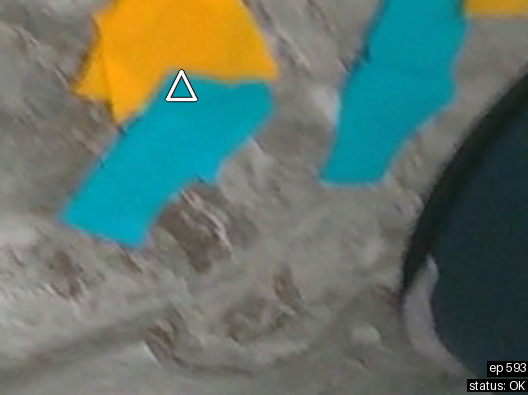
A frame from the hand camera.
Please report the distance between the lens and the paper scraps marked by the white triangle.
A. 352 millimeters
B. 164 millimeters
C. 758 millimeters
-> A.
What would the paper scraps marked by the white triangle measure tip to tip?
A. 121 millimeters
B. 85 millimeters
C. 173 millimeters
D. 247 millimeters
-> B.
